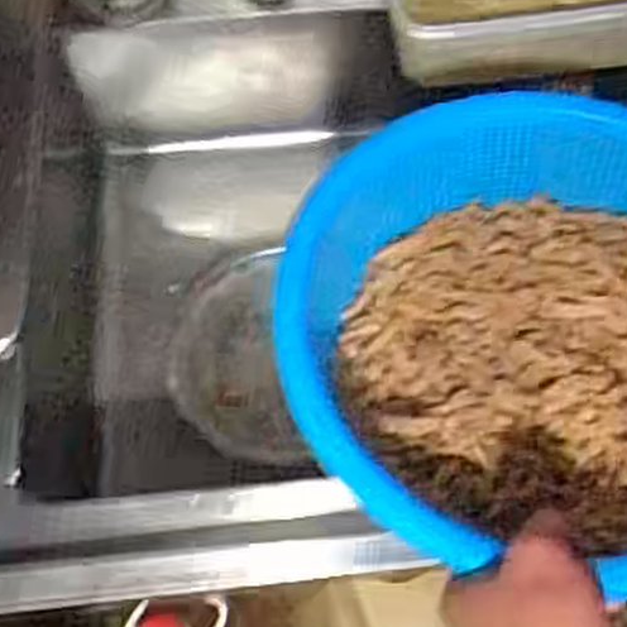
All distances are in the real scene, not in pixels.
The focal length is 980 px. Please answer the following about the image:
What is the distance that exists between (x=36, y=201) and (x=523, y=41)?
19.64 inches

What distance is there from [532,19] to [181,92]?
0.36 m

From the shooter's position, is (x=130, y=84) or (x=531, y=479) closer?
(x=531, y=479)

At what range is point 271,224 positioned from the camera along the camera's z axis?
104.4 cm

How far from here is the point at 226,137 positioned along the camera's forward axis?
102.1 centimetres

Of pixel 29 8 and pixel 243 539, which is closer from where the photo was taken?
pixel 243 539

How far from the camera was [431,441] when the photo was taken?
55.1 cm

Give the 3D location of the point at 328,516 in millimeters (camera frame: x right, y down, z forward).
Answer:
(11, 137, 681)

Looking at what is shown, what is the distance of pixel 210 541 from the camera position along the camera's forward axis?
67.8 cm

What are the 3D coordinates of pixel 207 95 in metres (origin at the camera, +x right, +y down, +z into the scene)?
(-0.104, -0.215, 0.958)

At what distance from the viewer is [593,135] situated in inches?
23.95

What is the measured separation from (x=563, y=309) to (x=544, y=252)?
0.156ft

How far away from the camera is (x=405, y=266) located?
2.056ft

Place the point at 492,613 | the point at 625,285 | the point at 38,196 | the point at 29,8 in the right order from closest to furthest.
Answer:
the point at 492,613, the point at 625,285, the point at 29,8, the point at 38,196

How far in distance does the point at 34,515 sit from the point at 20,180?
1.275 ft

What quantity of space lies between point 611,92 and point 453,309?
396 mm

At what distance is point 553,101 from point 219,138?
1.591 ft

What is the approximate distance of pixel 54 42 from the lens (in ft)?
2.85

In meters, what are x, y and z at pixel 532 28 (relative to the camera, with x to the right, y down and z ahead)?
(0.174, -0.226, 0.752)

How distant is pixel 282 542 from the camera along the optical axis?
26.67 inches

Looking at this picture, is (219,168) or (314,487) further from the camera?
(219,168)

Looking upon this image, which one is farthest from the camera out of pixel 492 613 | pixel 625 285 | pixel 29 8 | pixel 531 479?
pixel 29 8

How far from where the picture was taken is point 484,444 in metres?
0.55
